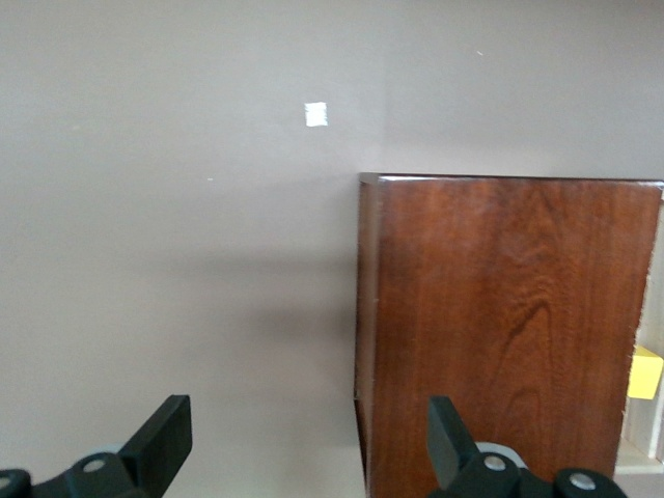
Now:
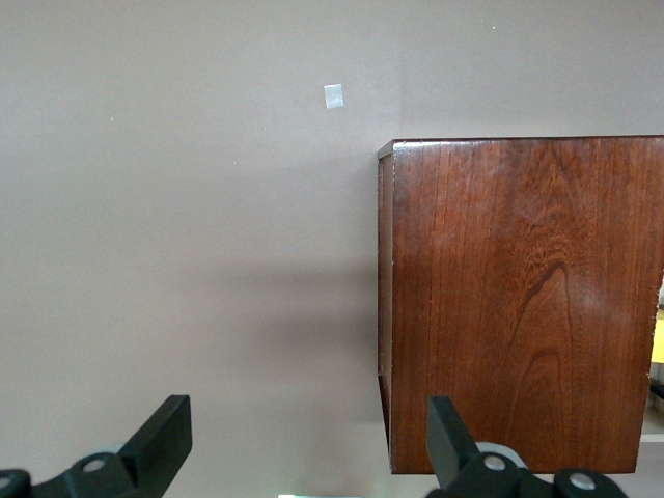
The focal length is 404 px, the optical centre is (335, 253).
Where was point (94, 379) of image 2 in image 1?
[51, 403]
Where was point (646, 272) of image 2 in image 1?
[626, 313]
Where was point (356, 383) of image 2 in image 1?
[331, 407]
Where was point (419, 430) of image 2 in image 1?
[398, 468]
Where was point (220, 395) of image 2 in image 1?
hidden
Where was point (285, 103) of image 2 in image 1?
[265, 119]
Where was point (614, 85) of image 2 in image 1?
[593, 117]
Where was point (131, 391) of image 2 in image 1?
[92, 416]
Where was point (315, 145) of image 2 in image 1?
[296, 164]
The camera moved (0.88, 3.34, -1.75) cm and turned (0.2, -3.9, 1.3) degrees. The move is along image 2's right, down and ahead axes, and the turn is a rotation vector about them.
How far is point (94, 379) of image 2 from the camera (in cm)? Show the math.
Match in image 1: (51, 403)
Lens distortion: small
With the camera's turn undone = (51, 403) rotated by (-0.2, 3.9, -1.3) degrees = (93, 404)
Shift in y = 404 - 379 = 25 px
Pixels from centre = 404 - 253 = 151 px
Depth = (focal length * move down - pixels from centre * move ahead) / shift = (404 * 3.34 - 151 * (-1.75)) / 25 = (1349.36 - (-264.25)) / 25 = 1613.61 / 25 = 64.5 cm
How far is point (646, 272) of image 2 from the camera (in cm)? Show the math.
Match in image 1: (626, 313)
Lens distortion: small
With the camera's turn undone = (626, 313) rotated by (-0.2, 3.9, -1.3) degrees = (672, 310)
Shift in y = 310 - 272 = 38 px
Pixels from centre = 310 - 253 = 57 px
Depth = (focal length * move down - pixels from centre * move ahead) / shift = (404 * 3.34 - 57 * (-1.75)) / 38 = (1349.36 - (-99.75)) / 38 = 1449.11 / 38 = 38.1 cm
